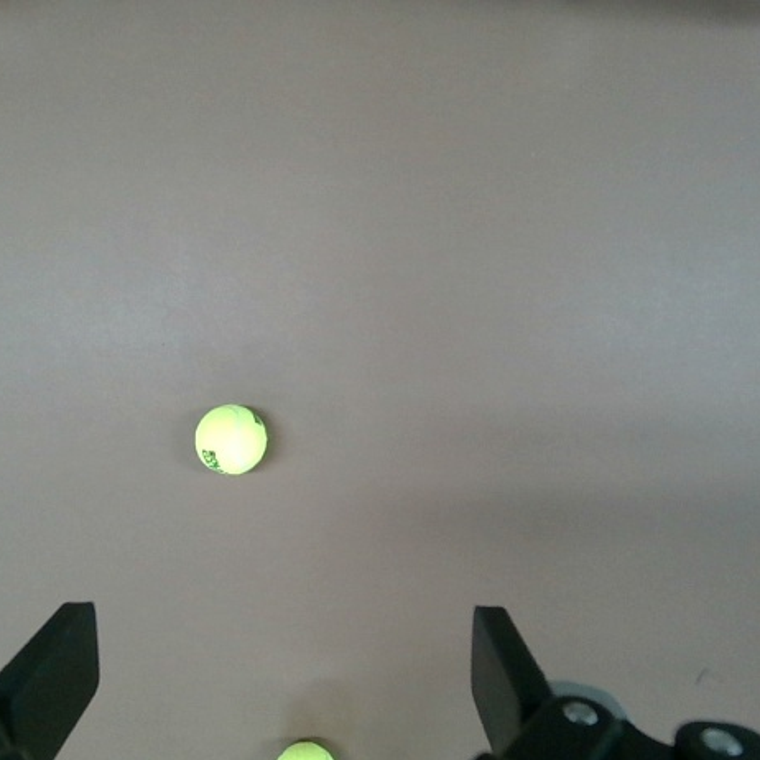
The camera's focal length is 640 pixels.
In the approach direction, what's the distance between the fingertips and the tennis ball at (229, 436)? Approximately 429 millimeters
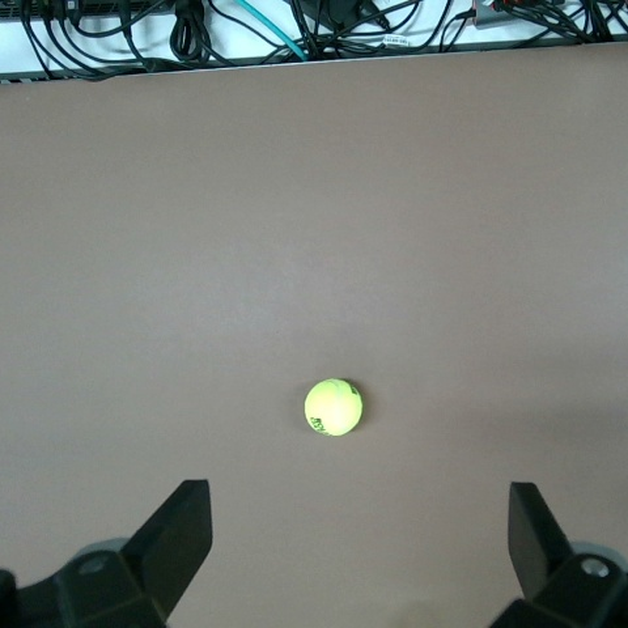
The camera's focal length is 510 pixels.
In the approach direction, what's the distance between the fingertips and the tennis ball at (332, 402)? Approximately 417 millimeters
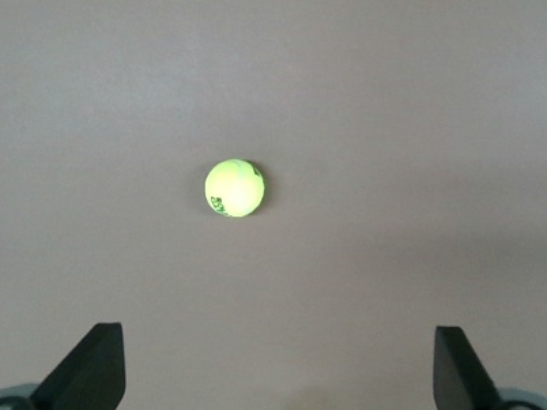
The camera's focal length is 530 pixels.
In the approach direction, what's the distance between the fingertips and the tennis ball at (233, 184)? Approximately 429 millimeters
